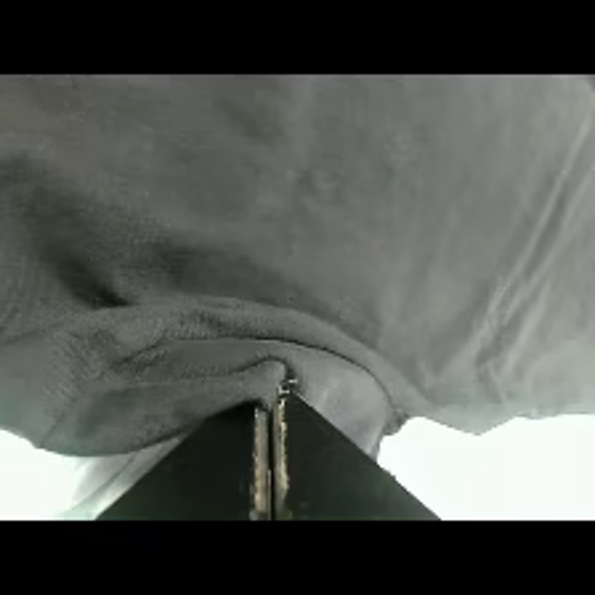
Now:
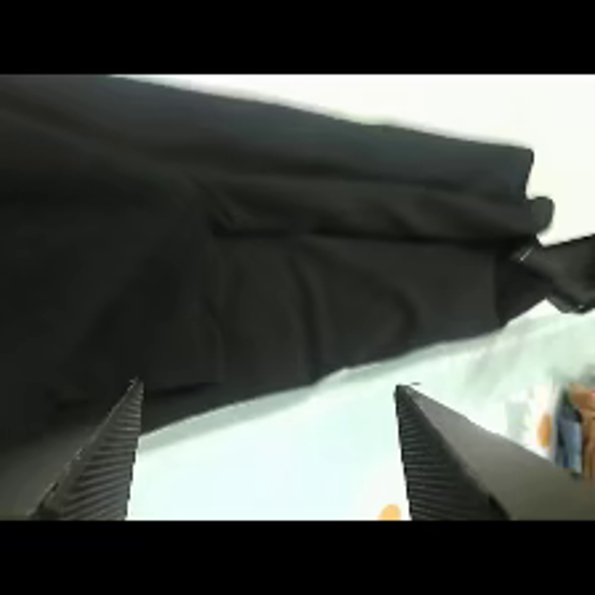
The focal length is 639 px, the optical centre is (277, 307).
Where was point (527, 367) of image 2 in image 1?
out of view
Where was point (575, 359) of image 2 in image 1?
out of view
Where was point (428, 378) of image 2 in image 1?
out of view
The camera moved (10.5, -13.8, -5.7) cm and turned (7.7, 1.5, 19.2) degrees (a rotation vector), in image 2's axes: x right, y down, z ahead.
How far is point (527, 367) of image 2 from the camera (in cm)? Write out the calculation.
In image 1: out of view, so can't triangulate
Estimated depth ≈ 65.8 cm
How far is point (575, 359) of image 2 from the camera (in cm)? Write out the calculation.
In image 1: out of view, so can't triangulate
Estimated depth ≈ 74.9 cm
